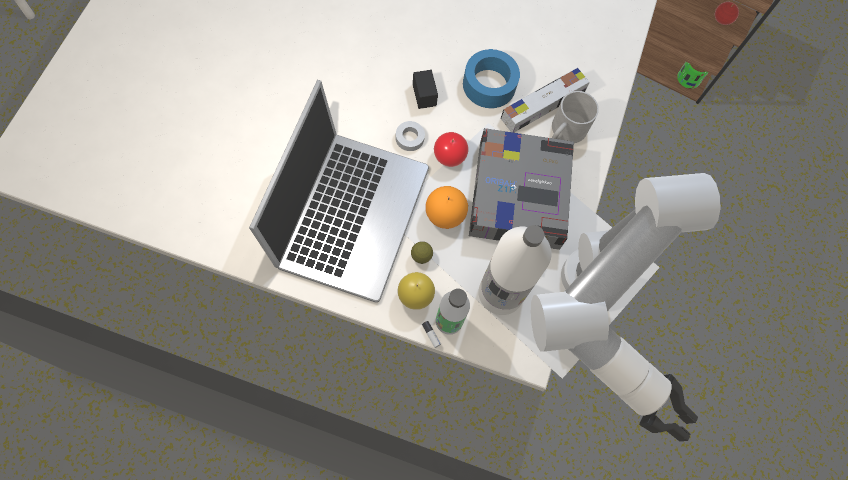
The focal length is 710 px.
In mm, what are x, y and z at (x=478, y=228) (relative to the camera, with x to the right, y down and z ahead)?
(104, -22, 1363)

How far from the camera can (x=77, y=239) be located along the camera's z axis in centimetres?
215.6

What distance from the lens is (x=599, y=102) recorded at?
60.44 inches

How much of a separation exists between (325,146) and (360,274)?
266mm

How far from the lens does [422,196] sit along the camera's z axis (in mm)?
1431

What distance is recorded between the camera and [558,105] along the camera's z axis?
59.62 inches

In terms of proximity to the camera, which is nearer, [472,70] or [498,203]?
[498,203]

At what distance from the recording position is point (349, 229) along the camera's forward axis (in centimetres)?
138.3

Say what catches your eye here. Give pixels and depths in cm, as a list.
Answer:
- box [425,89]: 146.6 cm

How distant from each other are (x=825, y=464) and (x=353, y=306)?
61.35 inches

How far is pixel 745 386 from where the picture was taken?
2120 millimetres

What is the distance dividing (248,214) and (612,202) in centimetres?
132.0

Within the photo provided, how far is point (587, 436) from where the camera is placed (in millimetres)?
2041

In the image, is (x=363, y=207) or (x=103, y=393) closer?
(x=363, y=207)

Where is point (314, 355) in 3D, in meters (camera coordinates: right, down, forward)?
(-0.318, 0.335, 2.075)

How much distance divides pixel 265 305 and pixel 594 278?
1363 mm

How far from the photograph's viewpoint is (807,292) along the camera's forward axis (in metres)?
2.238
